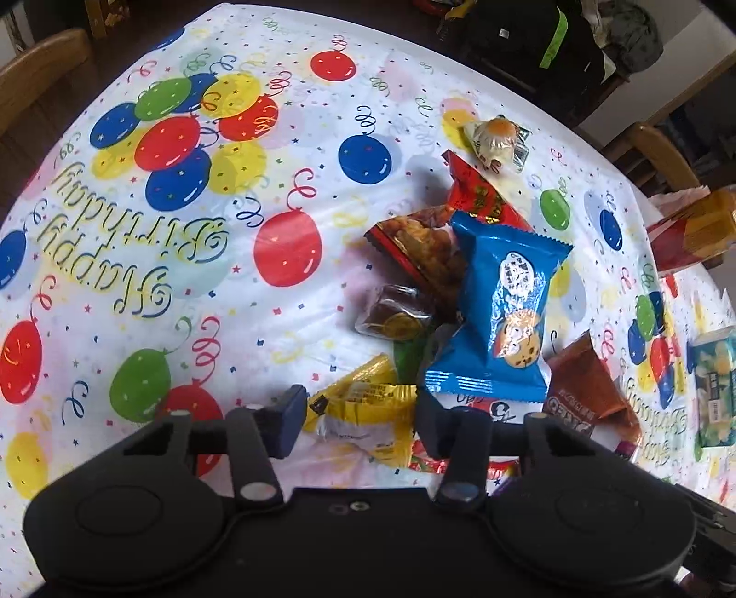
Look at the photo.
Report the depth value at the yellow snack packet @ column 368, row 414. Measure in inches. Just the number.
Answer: 5.7
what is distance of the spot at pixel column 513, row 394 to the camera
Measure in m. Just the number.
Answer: 0.154
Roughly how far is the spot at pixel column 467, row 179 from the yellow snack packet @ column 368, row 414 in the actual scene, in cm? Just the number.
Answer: 14.2
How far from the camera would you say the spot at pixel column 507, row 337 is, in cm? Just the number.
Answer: 13.9
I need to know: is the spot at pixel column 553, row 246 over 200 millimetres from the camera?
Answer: Nope.
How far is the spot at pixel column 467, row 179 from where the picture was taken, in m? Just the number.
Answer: 0.184
